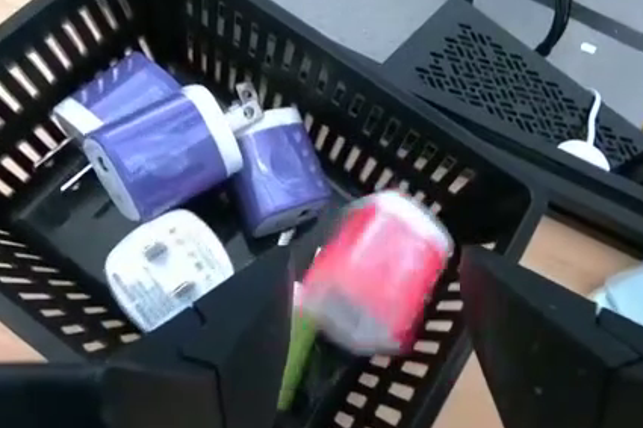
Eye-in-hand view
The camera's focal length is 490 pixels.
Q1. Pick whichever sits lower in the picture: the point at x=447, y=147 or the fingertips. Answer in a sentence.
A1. The fingertips are lower in the picture.

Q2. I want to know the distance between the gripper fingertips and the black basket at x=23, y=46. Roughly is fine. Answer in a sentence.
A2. Right now, the black basket at x=23, y=46 is 12 centimeters from the gripper tips.

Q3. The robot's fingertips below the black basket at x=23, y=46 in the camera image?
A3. Yes.

